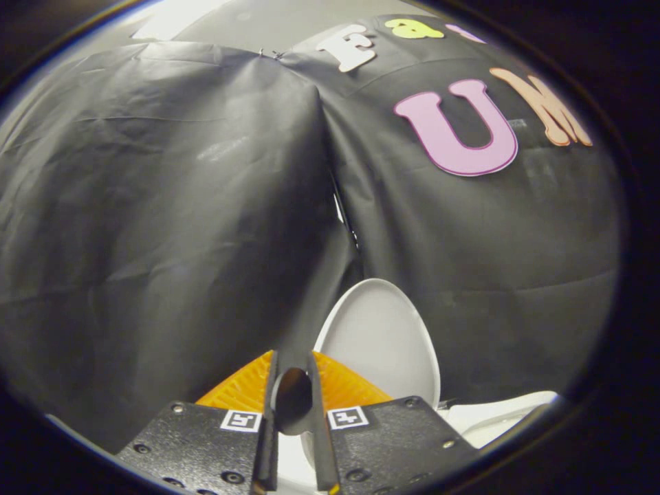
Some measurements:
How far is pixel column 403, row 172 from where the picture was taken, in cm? approximately 50.7 cm
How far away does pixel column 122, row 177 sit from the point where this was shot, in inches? approximately 10.1 in
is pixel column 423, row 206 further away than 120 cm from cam nope
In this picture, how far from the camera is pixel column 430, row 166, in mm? approximately 466 mm
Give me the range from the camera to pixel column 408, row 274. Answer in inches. approximately 19.0 in
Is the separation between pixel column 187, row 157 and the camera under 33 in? yep
